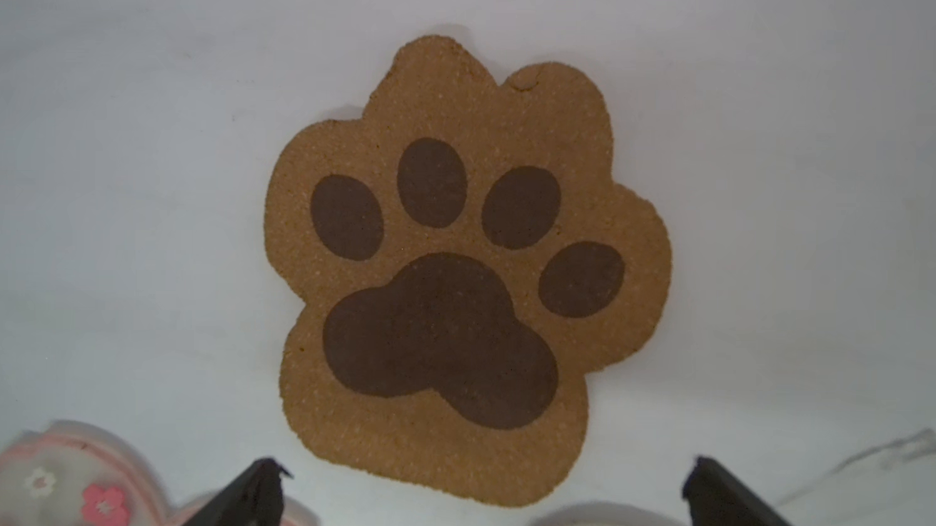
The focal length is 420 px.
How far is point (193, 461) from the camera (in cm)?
13.0
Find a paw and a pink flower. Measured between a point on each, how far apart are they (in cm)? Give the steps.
Paw: pixel (460, 279), depth ≈ 12.3 cm
Pink flower: pixel (106, 508), depth ≈ 13.0 cm
Difference in the image plane ≈ 12.8 cm
Depth difference = 13.0 − 12.3 = 0.7 cm
Distance = √(difference in the image plane² + depth difference²) = √(12.8² + 0.7²) = 12.8 cm
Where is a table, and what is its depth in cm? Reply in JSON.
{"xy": [90, 150], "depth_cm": 13.1}
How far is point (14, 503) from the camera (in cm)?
13.0
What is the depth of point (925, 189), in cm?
12.2
